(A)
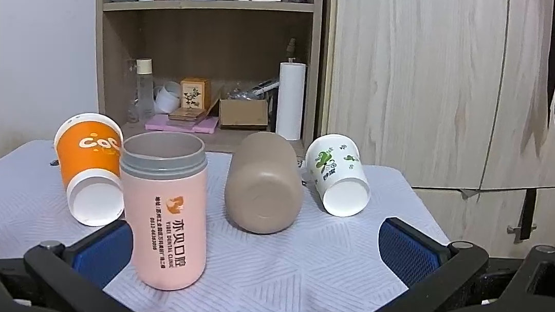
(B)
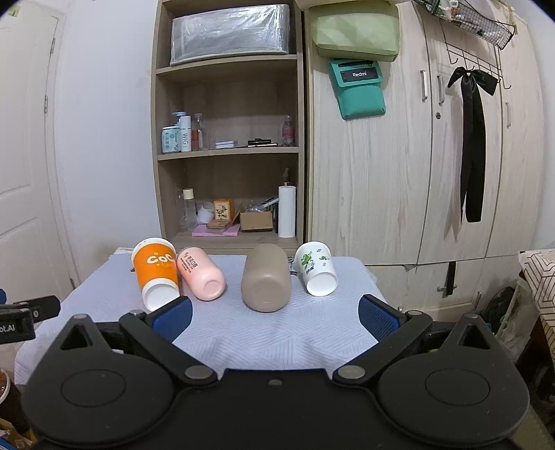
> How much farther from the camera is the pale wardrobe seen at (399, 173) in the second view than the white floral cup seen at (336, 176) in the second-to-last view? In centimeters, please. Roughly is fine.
30 cm
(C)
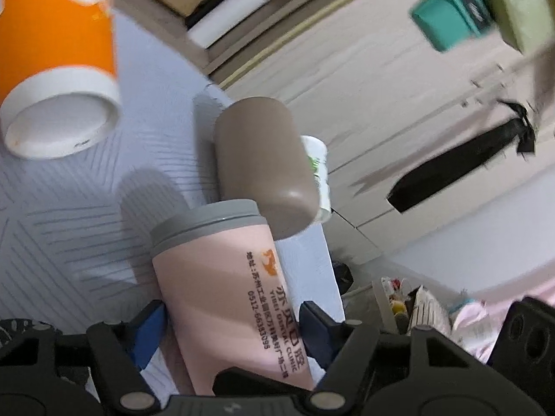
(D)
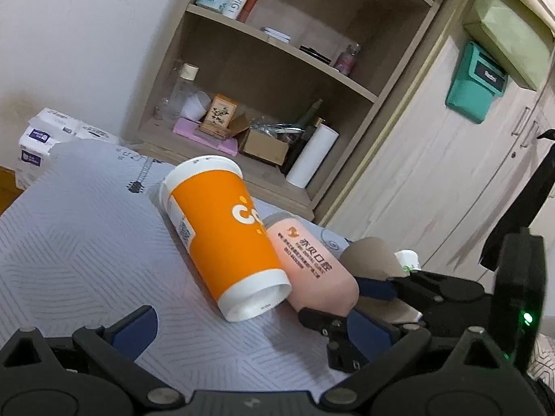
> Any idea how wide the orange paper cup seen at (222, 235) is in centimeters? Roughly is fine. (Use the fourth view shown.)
7 cm
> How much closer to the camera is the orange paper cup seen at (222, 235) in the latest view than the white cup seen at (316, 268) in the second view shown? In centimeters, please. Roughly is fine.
18 cm
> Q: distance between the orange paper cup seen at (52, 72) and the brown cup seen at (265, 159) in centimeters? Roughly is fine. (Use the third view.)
15 cm
